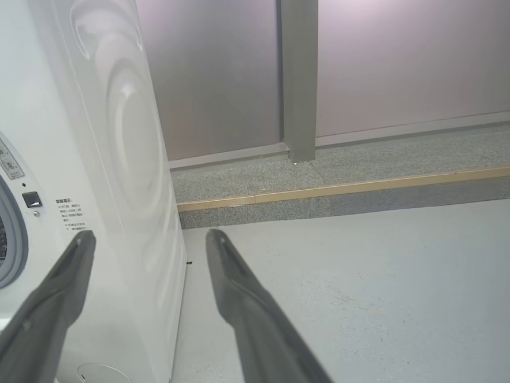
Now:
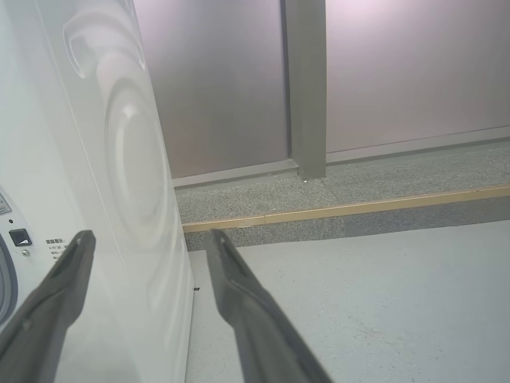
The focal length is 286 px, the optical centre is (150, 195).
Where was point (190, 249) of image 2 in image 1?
[184, 227]
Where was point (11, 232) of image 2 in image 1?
[23, 194]
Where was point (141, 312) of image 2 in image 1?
[137, 270]
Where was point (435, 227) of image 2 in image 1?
[414, 207]
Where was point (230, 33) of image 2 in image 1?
[226, 18]
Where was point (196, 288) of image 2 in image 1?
[188, 262]
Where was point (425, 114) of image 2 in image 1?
[412, 100]
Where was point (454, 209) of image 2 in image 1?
[433, 190]
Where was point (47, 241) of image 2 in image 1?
[56, 201]
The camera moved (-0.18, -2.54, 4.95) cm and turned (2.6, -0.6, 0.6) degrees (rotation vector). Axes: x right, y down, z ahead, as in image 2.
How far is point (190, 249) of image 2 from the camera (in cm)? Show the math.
Match in image 1: (184, 227)
Lens distortion: small
With the camera's turn undone = (184, 227) rotated by (-2.6, 0.6, -0.6) degrees = (188, 240)
Parallax in y = 240 − 249 = -9 px, too small to triangulate
Estimated depth ≈ 104.7 cm
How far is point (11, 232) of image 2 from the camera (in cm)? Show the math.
Match in image 1: (23, 194)
Lens distortion: small
With the camera's turn undone = (23, 194) rotated by (-2.6, 0.6, -0.6) degrees = (27, 208)
Parallax in y = 208 − 232 = -24 px
Pixels from centre = 208 − 195 = 13 px
Depth = (focal length × move down − pixels from centre × move ahead) / parallax = (286 × (-2.54) − 13 × 4.95) / (-24) = (-726.44 − 64.35) / (-24) = -790.79 / (-24) = 32.9 cm
